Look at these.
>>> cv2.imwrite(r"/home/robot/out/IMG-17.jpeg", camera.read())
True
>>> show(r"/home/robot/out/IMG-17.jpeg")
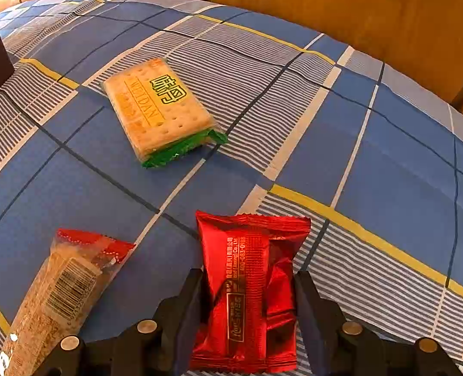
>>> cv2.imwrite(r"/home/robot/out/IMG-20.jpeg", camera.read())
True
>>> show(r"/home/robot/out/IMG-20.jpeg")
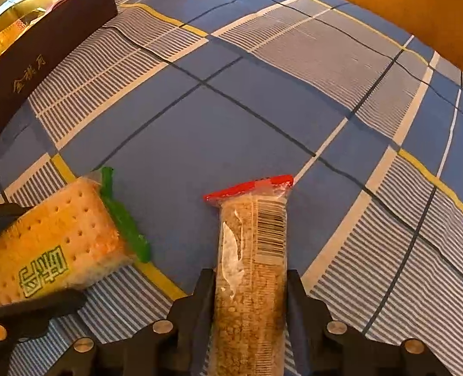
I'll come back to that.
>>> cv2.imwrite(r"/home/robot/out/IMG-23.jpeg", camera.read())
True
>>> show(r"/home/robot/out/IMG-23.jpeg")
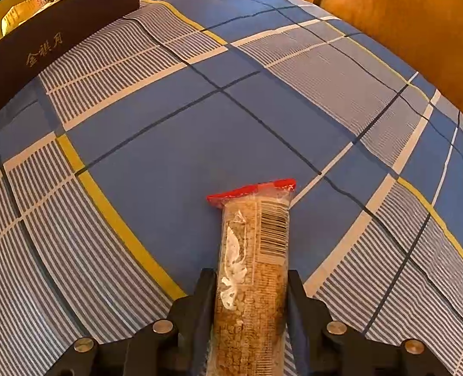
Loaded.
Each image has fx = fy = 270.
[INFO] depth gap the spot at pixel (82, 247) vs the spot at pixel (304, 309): 1.3 inches
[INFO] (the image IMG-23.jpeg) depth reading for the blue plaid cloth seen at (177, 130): 6.3 inches
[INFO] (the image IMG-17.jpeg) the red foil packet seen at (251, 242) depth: 4.2 inches
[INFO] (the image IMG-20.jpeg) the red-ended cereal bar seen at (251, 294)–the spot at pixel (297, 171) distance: 3.1 inches
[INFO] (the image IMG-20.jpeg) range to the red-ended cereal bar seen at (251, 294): 3.7 inches
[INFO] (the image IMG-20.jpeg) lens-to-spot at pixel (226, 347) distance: 3.4 inches
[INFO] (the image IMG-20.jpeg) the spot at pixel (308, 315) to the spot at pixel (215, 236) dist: 2.5 inches
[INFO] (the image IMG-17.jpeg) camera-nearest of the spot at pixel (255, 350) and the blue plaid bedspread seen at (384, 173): The spot at pixel (255, 350)
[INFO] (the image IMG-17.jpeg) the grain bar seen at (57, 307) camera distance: 3.4 inches
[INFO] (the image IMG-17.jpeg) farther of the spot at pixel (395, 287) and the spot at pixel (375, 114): The spot at pixel (375, 114)
